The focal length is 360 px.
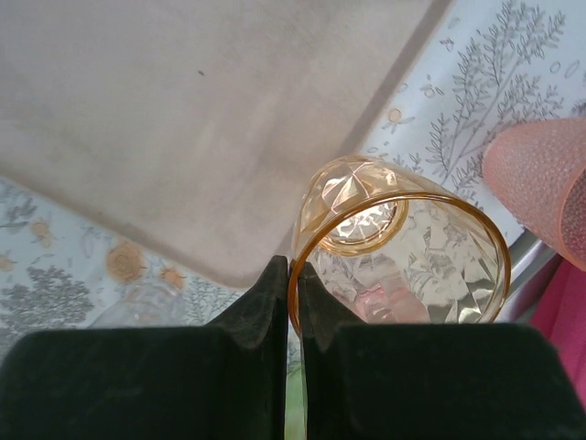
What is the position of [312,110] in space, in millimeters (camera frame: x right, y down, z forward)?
(15, -73, 239)

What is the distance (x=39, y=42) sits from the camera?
0.224m

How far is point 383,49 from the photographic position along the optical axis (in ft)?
0.740

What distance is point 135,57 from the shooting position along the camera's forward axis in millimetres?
227

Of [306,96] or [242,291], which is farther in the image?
[242,291]

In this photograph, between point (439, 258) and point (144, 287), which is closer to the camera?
point (439, 258)

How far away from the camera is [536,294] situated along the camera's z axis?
0.296 meters

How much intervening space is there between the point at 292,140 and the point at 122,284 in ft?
0.595

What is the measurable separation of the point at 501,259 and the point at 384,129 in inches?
5.18

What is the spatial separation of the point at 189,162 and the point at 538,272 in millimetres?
288

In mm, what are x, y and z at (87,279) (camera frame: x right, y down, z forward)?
(-165, 48, 290)

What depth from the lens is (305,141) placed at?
246 millimetres

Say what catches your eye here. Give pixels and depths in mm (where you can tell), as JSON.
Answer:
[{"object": "pale tray", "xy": [183, 119], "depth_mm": 241}, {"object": "orange faceted glass", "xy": [403, 247]}]

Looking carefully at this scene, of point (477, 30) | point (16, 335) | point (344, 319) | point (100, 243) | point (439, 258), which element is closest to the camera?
point (344, 319)

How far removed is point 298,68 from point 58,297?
0.265 meters

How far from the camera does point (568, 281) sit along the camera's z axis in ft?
0.855

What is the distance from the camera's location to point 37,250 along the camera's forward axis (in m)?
0.281

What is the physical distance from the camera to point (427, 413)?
0.095 ft
